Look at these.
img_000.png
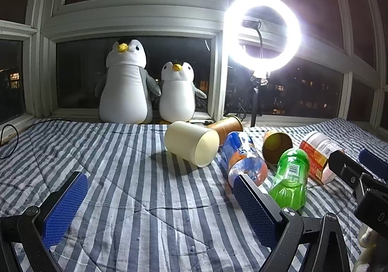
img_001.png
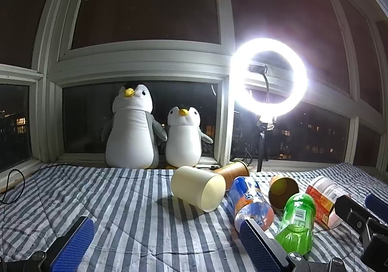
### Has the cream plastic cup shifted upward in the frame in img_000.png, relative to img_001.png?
Yes.

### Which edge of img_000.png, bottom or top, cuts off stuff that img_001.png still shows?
Top.

